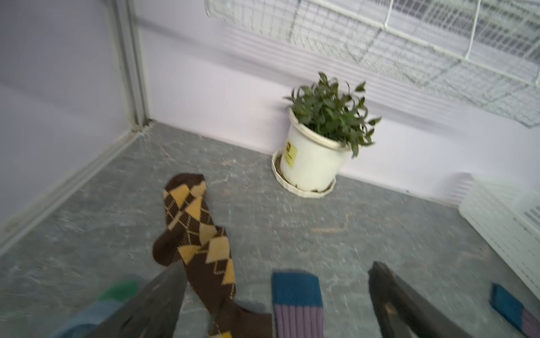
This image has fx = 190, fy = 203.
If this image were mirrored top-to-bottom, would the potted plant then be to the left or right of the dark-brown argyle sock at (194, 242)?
right
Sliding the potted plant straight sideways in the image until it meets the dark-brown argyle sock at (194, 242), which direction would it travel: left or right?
left
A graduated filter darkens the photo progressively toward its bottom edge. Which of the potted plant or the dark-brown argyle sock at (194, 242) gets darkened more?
the dark-brown argyle sock
